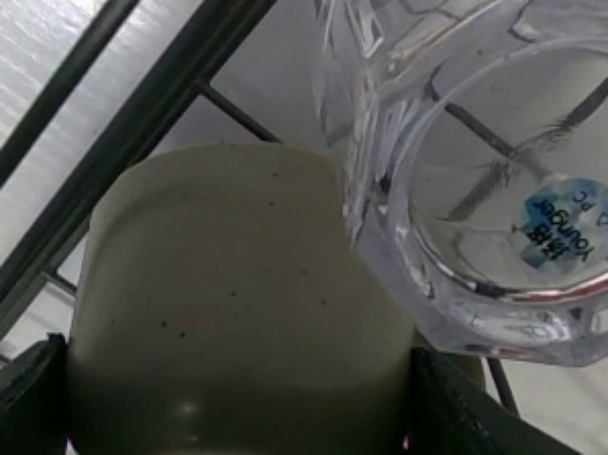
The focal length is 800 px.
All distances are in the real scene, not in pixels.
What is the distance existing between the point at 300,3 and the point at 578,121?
0.229 feet

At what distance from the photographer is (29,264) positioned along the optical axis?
0.209 meters

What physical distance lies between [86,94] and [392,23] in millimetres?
109

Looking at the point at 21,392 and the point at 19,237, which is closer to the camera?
the point at 21,392

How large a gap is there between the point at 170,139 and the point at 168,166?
57 mm

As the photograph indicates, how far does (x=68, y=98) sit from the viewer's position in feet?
0.612

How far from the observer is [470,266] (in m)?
0.096

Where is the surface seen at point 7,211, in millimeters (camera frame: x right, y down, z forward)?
(-76, -4, 201)

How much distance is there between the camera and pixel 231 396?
0.115 metres

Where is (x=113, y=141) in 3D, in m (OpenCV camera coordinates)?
(-0.046, -0.020, 0.191)

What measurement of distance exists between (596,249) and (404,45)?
34 millimetres

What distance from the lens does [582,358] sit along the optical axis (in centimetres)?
9.9

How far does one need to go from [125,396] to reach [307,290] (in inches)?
1.25

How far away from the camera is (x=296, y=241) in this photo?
0.127 metres

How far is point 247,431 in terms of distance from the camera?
0.114m

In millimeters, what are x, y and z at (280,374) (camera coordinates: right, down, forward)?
(-4, 22, 117)

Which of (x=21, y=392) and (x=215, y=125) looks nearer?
(x=21, y=392)

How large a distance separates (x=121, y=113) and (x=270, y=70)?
3.7 centimetres

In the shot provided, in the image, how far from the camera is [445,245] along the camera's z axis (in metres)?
0.095

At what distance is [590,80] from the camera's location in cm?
18.4
